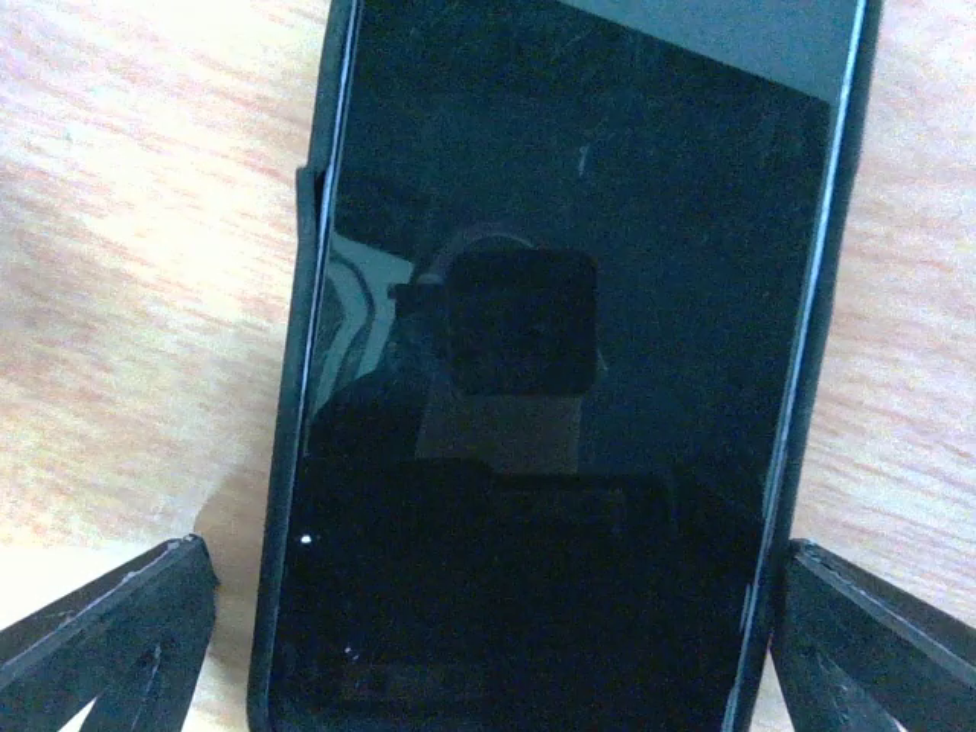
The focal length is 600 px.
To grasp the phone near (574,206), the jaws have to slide right.
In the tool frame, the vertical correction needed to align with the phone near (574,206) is 2.1 in up.
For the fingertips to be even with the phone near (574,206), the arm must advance 0.7 in.
